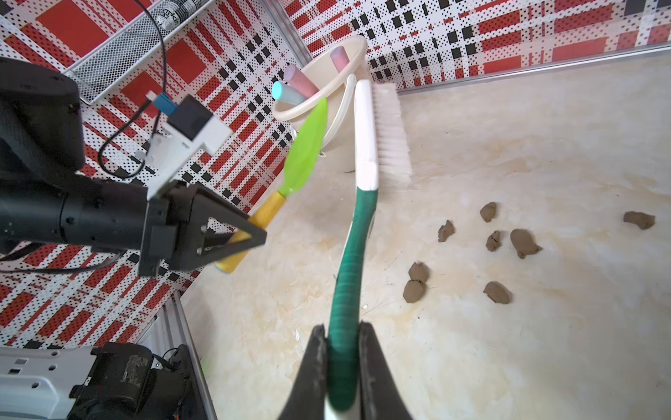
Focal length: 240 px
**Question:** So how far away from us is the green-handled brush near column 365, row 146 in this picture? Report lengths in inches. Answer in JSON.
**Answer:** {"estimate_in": 4.9}

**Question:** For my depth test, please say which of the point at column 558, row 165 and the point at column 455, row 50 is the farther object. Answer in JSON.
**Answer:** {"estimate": "point at column 455, row 50"}

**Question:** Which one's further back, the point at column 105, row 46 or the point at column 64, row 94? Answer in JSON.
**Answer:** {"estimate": "point at column 105, row 46"}

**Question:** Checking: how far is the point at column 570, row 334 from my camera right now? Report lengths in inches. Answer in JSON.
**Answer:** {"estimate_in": 8.3}

